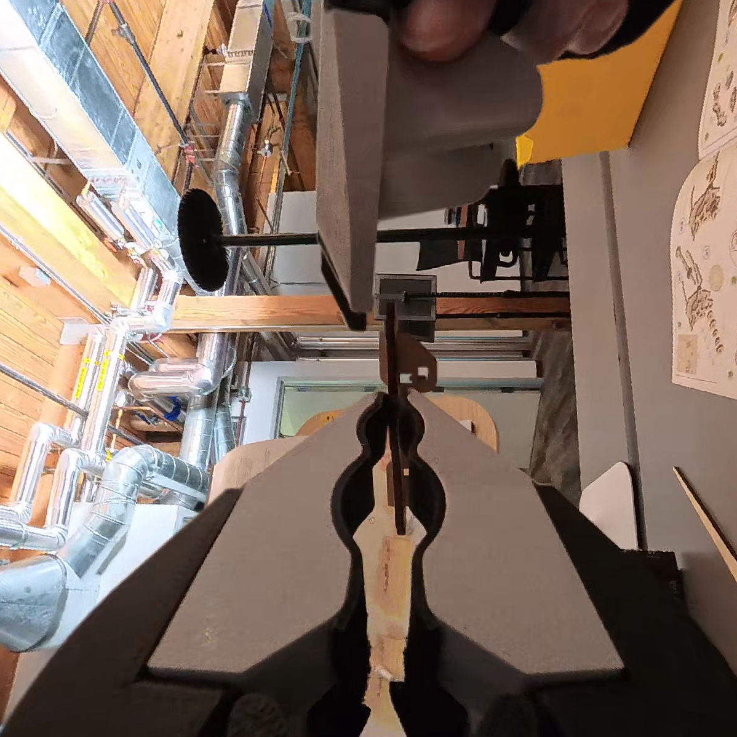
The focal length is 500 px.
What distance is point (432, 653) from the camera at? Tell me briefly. The estimated depth of point (432, 653) from the camera is 66 millimeters.
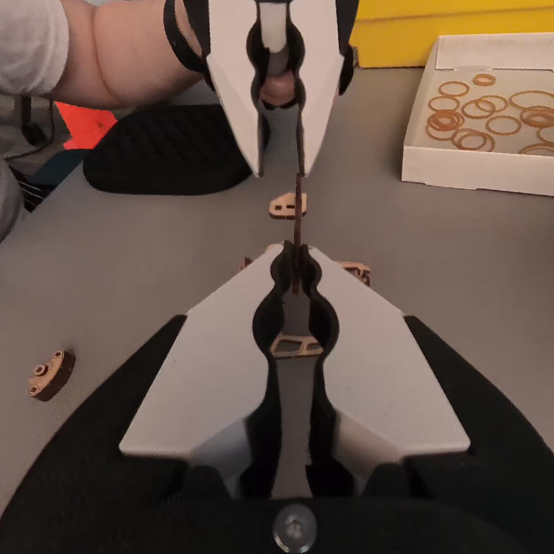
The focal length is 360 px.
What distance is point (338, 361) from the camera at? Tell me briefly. The estimated depth of point (338, 361) from the camera is 81 millimeters.
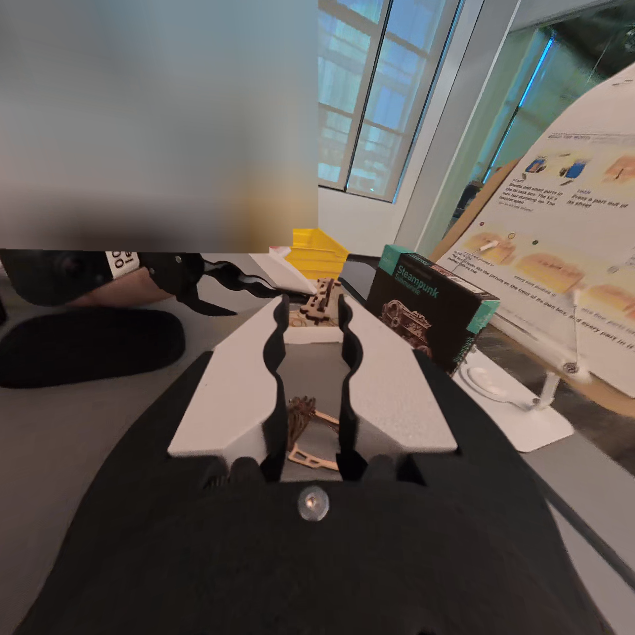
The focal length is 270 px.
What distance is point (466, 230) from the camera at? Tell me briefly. The estimated depth of point (466, 230) from the camera is 438 millimeters.
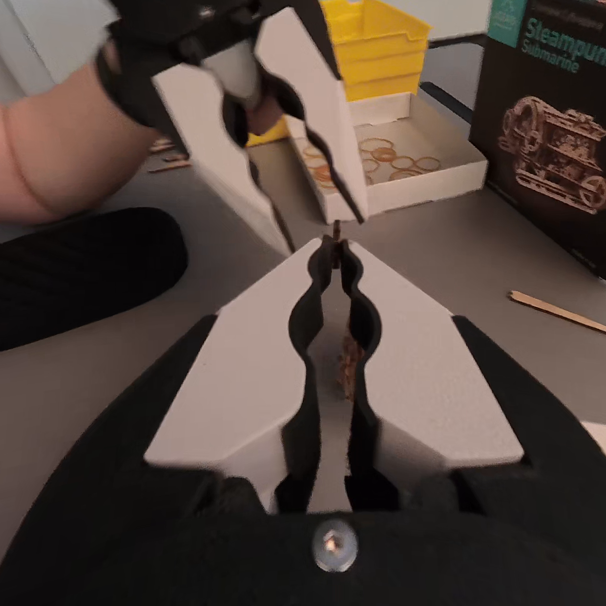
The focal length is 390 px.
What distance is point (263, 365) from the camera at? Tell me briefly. The estimated depth of point (263, 365) from the camera is 84 millimeters.
